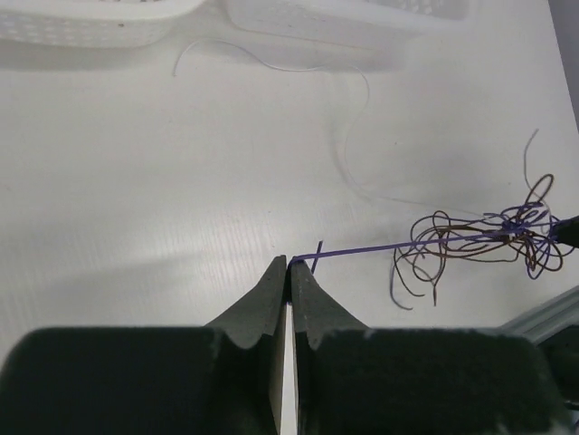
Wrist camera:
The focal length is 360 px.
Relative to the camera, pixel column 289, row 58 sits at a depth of 370 mm.
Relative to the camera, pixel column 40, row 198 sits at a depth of 263 mm.
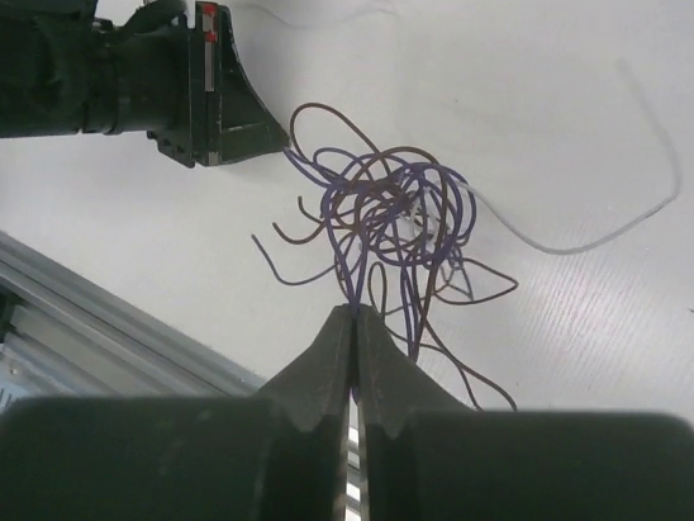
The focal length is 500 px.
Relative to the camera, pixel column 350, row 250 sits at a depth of 383 mm.
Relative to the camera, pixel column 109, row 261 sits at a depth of 458 mm.
